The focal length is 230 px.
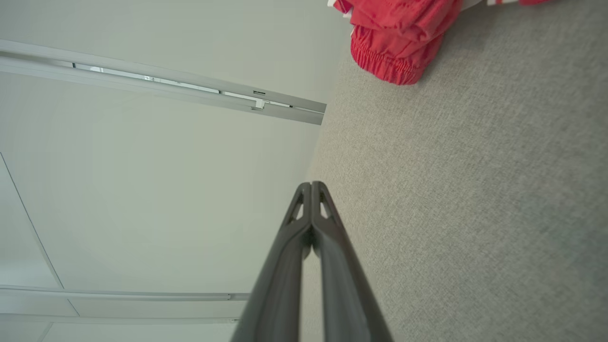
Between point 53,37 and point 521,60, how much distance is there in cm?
86.3

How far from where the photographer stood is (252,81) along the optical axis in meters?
0.639

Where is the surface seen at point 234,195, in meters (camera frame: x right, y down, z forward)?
(-0.239, 0.088, 0.824)

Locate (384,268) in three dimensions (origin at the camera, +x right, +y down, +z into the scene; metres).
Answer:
(0.071, 0.085, 0.203)

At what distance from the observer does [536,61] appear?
0.115 metres

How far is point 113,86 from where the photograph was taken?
0.587 meters

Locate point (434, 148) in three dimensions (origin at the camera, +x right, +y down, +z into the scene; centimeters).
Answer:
(9.7, -1.6, 17.0)

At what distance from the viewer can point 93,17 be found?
51.6 cm

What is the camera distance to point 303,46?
0.613m

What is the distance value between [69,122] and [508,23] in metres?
0.913

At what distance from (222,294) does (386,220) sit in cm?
116.1

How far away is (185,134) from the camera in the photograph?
684 millimetres

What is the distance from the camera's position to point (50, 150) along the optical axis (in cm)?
65.3

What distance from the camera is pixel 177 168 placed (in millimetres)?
737

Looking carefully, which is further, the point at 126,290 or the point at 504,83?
the point at 126,290

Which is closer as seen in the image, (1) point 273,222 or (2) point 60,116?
(2) point 60,116

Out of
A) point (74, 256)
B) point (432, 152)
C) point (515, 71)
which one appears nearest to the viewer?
point (515, 71)

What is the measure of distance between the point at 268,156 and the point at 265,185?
0.117 metres

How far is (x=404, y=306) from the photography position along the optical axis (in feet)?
0.577

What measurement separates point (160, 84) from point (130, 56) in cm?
9.0

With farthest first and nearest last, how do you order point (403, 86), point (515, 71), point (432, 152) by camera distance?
point (403, 86), point (432, 152), point (515, 71)

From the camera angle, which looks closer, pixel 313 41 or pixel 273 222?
pixel 313 41

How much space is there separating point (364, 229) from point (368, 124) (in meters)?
0.116
